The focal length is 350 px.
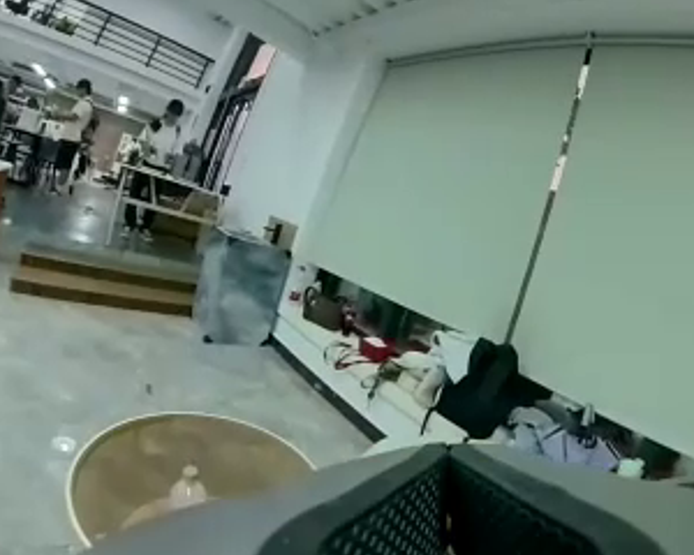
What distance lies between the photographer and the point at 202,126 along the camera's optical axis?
23.025 feet

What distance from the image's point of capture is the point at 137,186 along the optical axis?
3.46 metres

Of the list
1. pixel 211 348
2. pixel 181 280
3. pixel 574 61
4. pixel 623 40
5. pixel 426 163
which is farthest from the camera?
pixel 181 280

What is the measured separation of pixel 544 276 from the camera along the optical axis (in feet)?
4.89

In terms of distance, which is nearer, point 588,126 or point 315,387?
point 588,126

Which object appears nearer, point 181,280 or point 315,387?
point 315,387

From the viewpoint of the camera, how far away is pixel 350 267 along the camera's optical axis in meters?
2.55

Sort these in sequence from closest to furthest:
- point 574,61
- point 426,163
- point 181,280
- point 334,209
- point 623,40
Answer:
point 623,40
point 574,61
point 426,163
point 334,209
point 181,280

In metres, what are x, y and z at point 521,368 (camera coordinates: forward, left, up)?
(1.513, -0.830, -0.456)

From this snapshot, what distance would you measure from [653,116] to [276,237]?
8.909 feet

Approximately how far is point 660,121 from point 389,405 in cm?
198.1

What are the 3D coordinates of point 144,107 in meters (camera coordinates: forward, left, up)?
(6.557, 4.232, 3.347)

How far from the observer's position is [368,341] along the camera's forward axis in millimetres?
2119

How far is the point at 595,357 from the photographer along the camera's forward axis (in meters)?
1.24

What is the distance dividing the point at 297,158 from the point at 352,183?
2.309 ft

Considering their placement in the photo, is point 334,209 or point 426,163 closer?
point 426,163

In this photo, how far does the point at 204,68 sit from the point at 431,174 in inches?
280.72

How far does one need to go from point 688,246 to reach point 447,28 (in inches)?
79.03

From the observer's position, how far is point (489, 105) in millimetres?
1869

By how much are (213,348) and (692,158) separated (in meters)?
3.03

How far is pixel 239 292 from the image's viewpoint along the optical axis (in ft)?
8.57

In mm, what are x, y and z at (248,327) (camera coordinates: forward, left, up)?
(2723, 759, -377)

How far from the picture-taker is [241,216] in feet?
12.07
